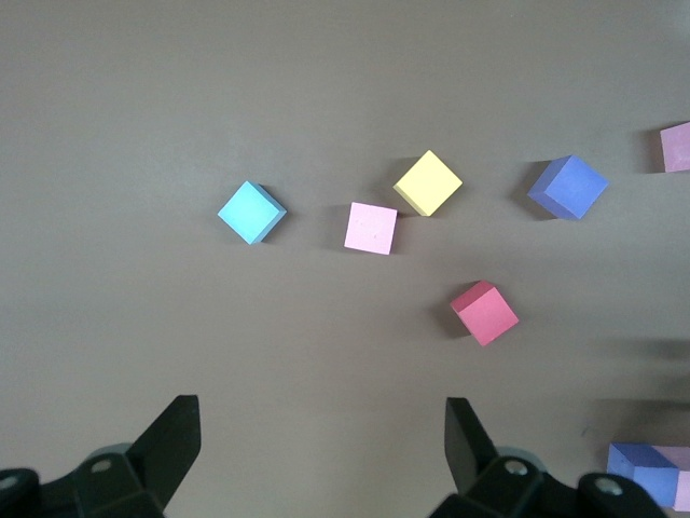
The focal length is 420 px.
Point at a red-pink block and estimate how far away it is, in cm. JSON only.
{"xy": [482, 310], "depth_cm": 55.8}
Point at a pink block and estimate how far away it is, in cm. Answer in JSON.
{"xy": [372, 223], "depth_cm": 54.8}
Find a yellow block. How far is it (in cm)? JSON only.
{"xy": [429, 182], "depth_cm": 53.7}
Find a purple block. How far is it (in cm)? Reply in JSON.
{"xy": [638, 463], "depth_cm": 58.6}
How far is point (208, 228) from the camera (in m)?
0.617
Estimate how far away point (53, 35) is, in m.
0.590
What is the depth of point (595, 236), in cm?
60.0
